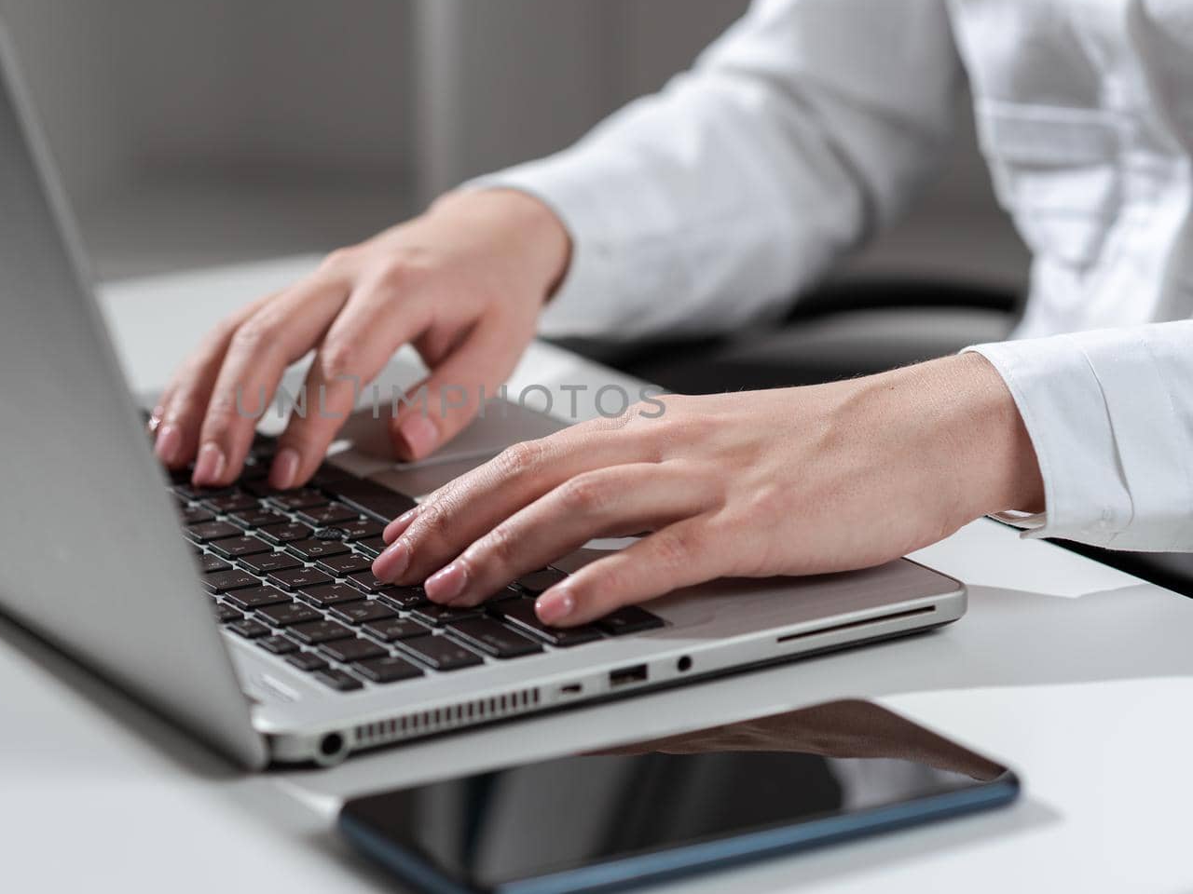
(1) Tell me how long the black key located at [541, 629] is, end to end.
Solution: I make the black key located at [541, 629] about 0.027 metres.
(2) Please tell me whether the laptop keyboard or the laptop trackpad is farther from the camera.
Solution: I'd go with the laptop trackpad.
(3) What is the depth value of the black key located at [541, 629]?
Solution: Close to 0.682 metres.
